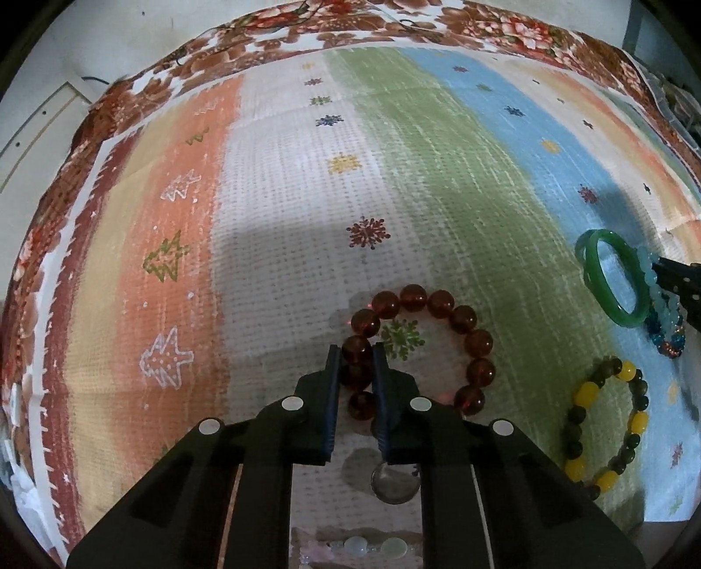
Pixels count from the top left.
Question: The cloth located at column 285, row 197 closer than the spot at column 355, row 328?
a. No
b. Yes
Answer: a

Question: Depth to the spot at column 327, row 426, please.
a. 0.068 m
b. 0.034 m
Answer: a

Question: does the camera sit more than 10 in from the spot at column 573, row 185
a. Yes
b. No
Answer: b

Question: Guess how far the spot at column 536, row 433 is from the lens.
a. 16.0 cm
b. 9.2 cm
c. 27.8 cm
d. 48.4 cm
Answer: b

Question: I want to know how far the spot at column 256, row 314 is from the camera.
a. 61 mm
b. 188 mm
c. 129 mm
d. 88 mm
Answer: c

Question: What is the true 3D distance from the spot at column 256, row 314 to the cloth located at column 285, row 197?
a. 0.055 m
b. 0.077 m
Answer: b

